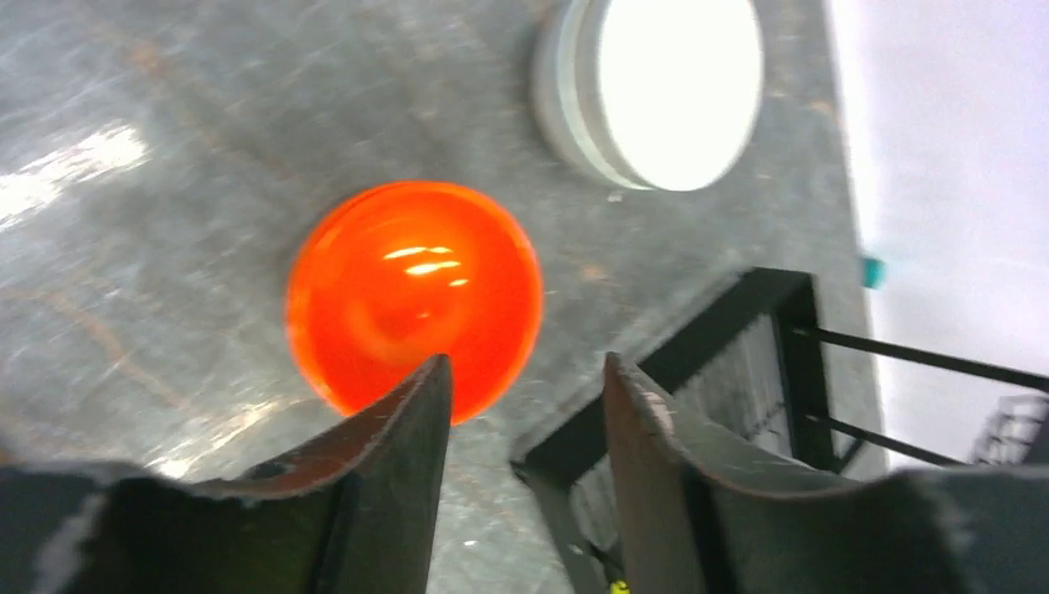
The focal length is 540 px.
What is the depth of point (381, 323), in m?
0.260
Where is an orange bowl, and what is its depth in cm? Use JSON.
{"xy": [417, 284], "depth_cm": 26.5}
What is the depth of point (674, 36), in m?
0.262
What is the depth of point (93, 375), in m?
0.223
